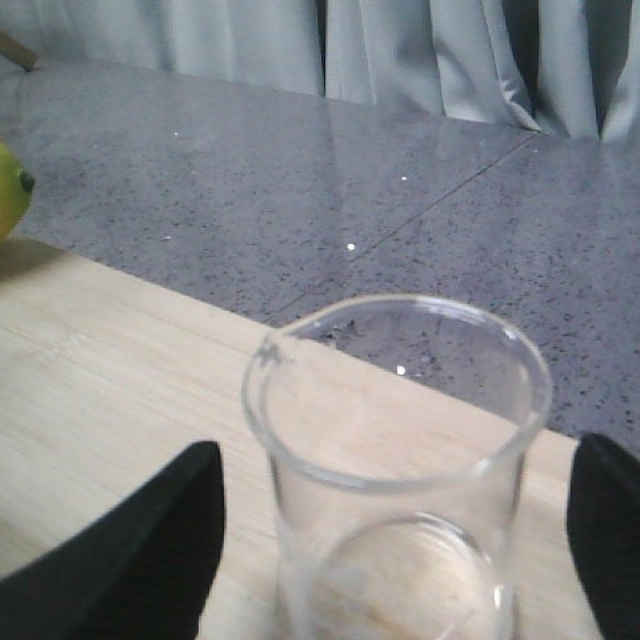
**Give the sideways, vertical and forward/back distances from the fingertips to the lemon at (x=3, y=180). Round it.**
15 cm to the left, 3 cm up, 15 cm forward

